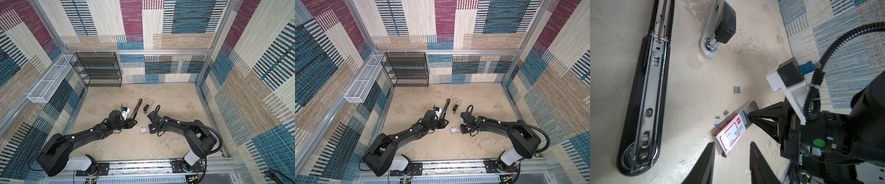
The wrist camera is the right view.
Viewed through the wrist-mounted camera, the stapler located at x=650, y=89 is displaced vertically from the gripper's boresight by 0.036 m up.
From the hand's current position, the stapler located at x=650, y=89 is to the left.
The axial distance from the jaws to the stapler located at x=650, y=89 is 0.041 m.
